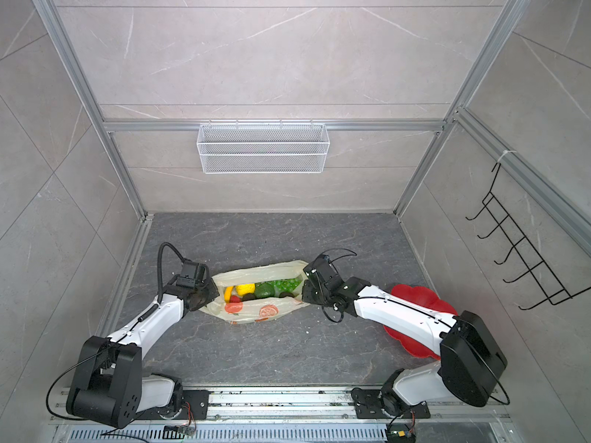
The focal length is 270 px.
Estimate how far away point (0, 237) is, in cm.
59.2
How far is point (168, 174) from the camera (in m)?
1.11
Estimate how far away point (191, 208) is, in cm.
125.9
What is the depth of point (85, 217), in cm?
87.5
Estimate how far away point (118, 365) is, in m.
0.42
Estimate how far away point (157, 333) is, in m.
0.53
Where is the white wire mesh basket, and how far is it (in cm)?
(219, 151), 90.3 cm
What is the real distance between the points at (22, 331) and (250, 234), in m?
0.77
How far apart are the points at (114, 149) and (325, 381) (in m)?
1.06
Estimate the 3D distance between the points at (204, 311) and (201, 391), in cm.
22.5
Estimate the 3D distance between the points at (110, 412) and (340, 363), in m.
0.64
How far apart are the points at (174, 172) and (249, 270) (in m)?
0.54
